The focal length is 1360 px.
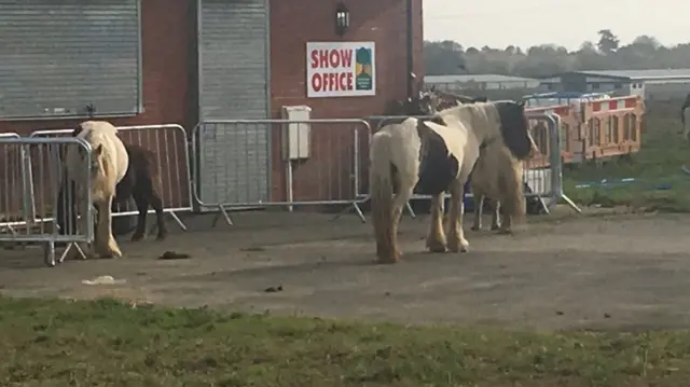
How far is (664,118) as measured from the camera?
51.8 meters

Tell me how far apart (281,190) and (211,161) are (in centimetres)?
124

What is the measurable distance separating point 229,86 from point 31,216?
455 centimetres

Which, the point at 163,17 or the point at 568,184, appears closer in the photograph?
the point at 163,17

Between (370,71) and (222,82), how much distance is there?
8.43 feet

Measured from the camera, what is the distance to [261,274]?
12.5 metres

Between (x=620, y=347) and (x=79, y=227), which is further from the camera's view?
(x=79, y=227)

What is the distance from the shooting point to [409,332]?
905 cm

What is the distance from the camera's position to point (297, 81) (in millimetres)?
19062

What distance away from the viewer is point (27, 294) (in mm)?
11359

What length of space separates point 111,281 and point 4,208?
381cm

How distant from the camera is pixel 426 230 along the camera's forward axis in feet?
54.3

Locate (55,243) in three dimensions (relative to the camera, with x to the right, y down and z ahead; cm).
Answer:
(-293, 50, 1375)

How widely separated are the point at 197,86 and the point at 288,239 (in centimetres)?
331

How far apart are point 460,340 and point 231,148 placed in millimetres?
9997

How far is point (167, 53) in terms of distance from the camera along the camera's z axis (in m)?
17.8

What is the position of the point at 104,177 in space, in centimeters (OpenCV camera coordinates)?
(-246, -17, 1387)

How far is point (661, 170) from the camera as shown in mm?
26156

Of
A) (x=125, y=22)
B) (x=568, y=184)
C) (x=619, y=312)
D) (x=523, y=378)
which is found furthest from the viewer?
(x=568, y=184)

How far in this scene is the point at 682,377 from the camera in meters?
7.70

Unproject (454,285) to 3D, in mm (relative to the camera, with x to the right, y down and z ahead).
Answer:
(948, 794, 11773)

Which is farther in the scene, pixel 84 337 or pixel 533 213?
pixel 533 213

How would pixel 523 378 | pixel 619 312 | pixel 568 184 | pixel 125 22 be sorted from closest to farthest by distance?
pixel 523 378 < pixel 619 312 < pixel 125 22 < pixel 568 184
